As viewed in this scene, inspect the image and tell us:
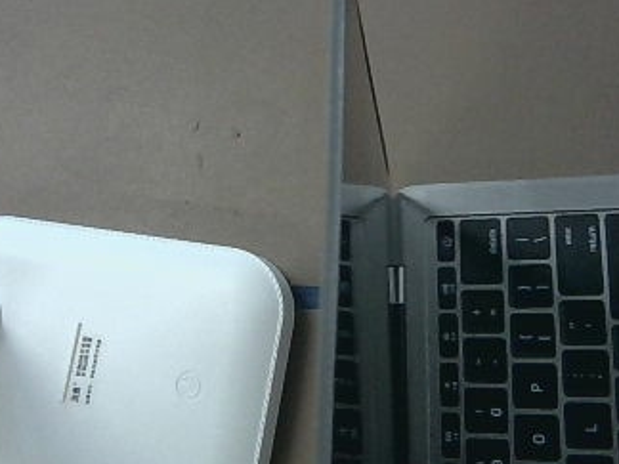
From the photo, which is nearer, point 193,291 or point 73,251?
point 193,291

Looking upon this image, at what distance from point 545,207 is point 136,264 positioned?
17.7 cm

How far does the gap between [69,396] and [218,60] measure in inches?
6.64

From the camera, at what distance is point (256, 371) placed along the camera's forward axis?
1.202 feet

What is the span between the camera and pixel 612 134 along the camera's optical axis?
1.168 ft

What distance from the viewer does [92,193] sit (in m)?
0.428

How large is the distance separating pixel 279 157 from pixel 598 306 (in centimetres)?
15.1

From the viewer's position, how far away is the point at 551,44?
0.371 m

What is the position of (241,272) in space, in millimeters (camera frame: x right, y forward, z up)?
(-29, 377, -17)

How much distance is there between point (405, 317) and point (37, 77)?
23.0 centimetres

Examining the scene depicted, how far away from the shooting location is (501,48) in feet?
1.239

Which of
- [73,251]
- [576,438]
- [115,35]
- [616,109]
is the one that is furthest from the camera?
[115,35]

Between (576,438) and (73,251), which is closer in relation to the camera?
(576,438)

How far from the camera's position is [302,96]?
1.325 ft

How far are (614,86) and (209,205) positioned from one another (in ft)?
0.598

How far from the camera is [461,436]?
0.348 meters

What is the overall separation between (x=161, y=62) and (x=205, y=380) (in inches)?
6.28

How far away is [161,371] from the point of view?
379mm

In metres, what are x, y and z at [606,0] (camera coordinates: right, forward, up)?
(0.123, 0.368, 0.096)

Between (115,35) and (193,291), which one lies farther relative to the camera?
(115,35)

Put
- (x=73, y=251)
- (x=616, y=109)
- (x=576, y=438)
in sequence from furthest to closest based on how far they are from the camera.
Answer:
(x=73, y=251), (x=616, y=109), (x=576, y=438)

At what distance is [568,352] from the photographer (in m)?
0.341

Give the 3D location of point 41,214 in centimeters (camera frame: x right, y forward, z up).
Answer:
(-13.1, 43.5, 0.8)
